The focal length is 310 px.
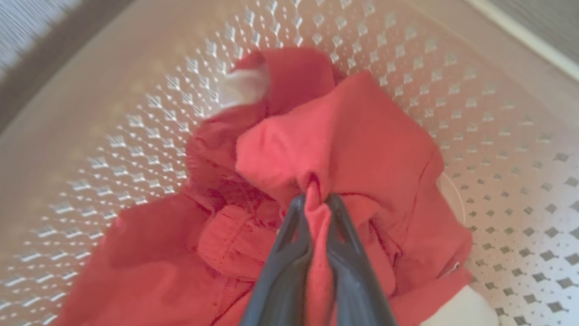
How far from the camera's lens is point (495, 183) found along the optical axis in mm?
168

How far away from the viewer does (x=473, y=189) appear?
17.8cm

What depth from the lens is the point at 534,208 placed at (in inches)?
5.89

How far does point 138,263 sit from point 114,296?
0.021m

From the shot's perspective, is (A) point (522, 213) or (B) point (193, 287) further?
(B) point (193, 287)

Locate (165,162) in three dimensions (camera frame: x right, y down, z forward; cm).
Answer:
(-7.2, 0.0, 19.0)

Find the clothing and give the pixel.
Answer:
[354,138]

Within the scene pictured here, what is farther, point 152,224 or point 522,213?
point 152,224

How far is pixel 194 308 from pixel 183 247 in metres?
0.039

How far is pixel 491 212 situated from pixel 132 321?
219 millimetres

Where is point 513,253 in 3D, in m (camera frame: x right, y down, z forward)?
(0.126, 0.051, 0.159)

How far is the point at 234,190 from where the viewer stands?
19.4cm

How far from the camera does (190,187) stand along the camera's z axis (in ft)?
0.679

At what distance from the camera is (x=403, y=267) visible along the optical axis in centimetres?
16.0

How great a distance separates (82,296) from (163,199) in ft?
0.224

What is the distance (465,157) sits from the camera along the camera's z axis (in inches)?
6.84

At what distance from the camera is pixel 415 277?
6.30 inches
